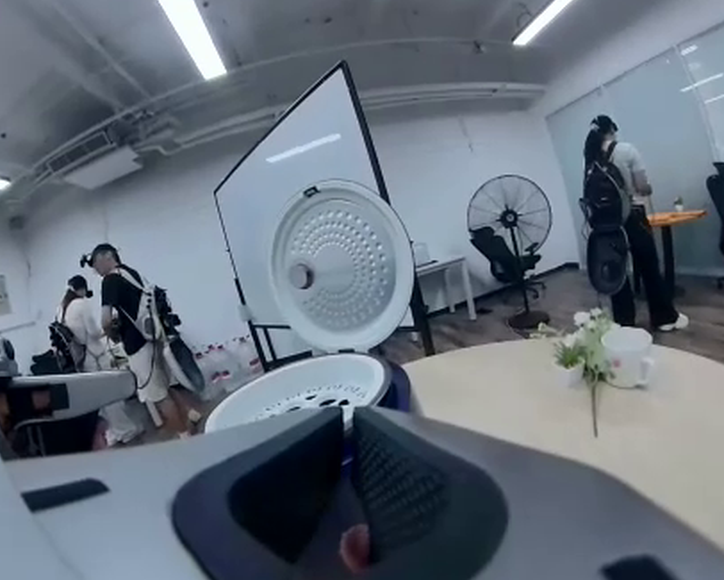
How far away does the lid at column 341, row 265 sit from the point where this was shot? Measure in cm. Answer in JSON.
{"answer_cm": 40.8}
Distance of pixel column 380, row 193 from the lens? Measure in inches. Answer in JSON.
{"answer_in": 30.3}
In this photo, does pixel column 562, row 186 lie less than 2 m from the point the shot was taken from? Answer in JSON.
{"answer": false}
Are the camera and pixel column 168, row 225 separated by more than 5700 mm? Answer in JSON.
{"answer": false}
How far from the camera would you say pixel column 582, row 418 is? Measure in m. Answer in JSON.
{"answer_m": 0.371}
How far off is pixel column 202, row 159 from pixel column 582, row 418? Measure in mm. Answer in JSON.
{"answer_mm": 3849}
